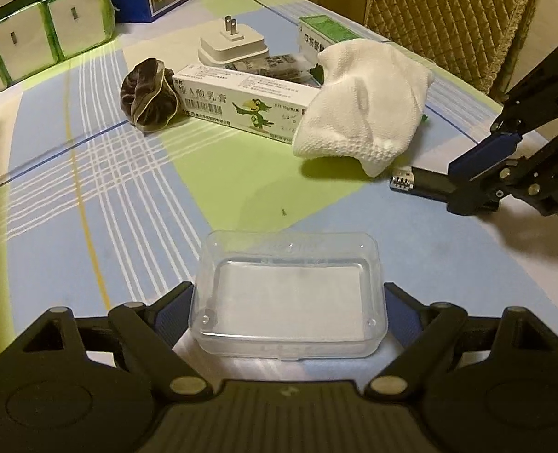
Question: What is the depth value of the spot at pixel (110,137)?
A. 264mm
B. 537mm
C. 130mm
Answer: A.

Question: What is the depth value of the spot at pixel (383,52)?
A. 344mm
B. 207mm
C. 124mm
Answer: B.

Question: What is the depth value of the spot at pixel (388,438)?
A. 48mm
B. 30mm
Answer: A.

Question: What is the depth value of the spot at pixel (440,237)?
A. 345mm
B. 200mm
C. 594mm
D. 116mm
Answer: B.

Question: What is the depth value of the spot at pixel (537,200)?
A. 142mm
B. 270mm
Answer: A.

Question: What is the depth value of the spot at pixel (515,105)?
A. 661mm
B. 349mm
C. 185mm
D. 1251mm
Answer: C.

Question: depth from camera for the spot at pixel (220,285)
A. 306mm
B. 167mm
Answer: B.

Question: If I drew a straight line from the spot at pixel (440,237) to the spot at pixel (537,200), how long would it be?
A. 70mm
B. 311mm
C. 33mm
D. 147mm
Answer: A.

